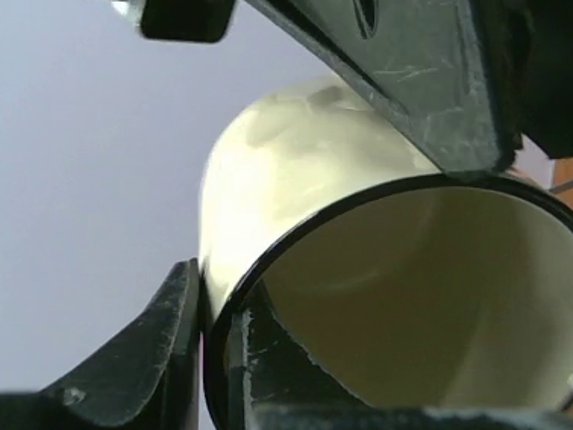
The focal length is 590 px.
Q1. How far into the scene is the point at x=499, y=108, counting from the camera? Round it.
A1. The depth is 10 cm.

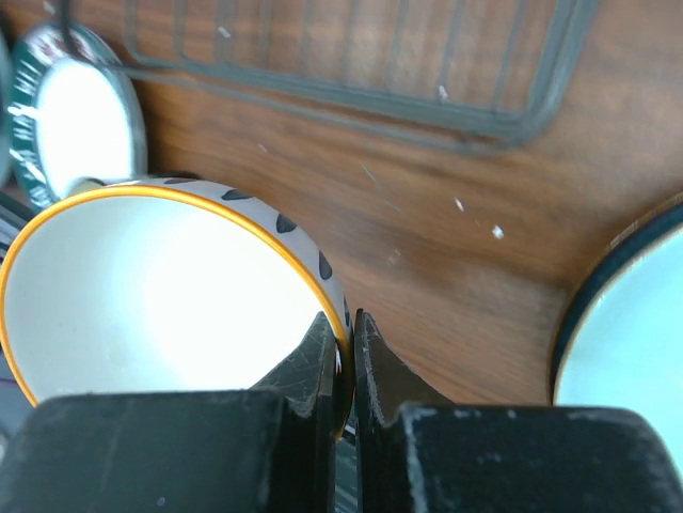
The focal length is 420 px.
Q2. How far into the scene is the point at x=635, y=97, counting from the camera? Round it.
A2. The depth is 20 cm.

